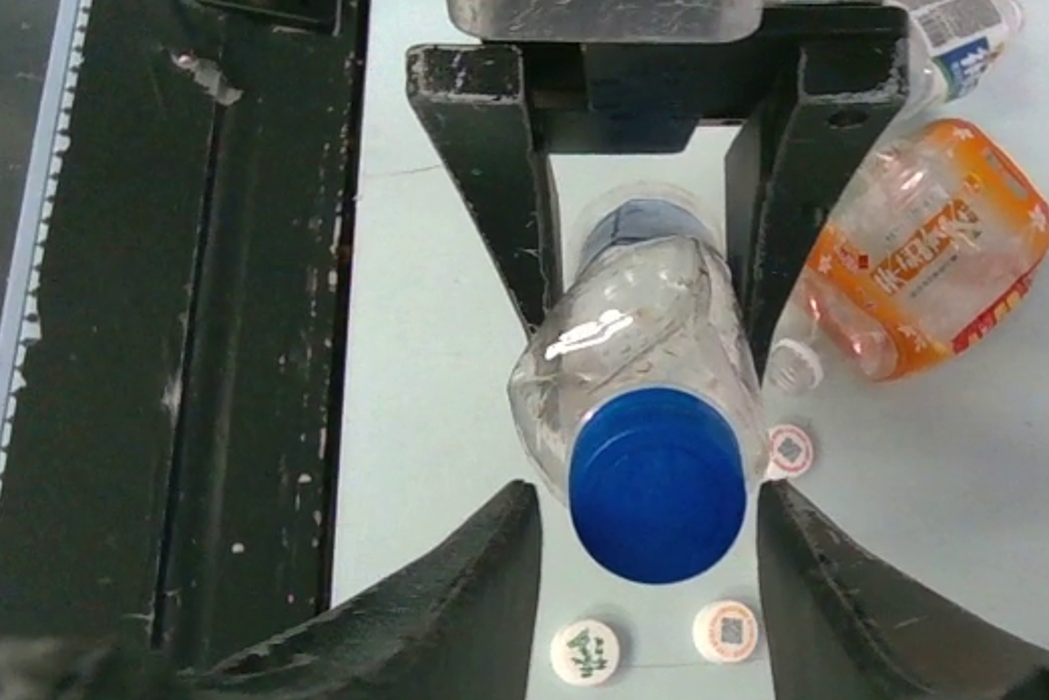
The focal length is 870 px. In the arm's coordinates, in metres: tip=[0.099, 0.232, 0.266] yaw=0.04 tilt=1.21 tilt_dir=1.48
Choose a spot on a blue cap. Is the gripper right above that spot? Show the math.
Blue cap: at (658, 491)
Spot straight below the gripper: (646, 495)
Error right in the picture: about -0.001 m
Error up in the picture: about -0.002 m
Picture right, in the arm's axes = (cos(yaw), sin(yaw)) = (cos(0.04), sin(0.04)) = (0.999, 0.040)
Picture up, in the arm's axes = (-sin(yaw), cos(yaw)) = (-0.040, 0.999)
Move = error right * picture right + error up * picture up = -0.001 * (0.999, 0.040) + (-0.002) * (-0.040, 0.999) = (-0.001, -0.002) m
Target = tip + move = (0.099, 0.232) + (-0.001, -0.002) = (0.098, 0.230) m
Distance to move = sqrt((-0.001)^2 + (-0.002)^2) = 0.002 m
Lined up (within 0.02 m)? 0.002 < 0.02, so yes
